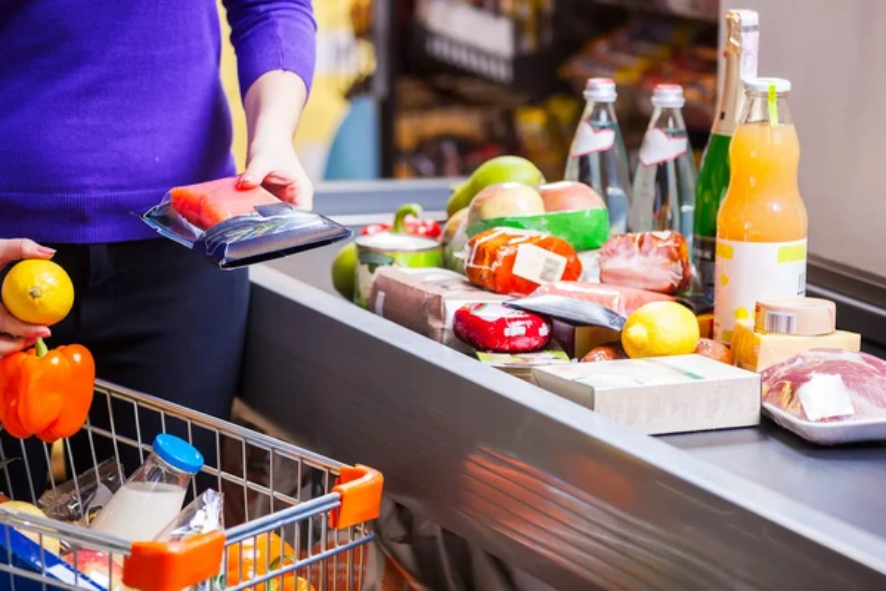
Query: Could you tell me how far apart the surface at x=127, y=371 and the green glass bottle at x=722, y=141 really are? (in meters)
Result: 0.68
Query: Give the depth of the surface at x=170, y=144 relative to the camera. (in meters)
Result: 1.93
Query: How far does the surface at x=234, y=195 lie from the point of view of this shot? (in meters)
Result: 1.75
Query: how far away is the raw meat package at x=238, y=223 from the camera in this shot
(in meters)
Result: 1.70
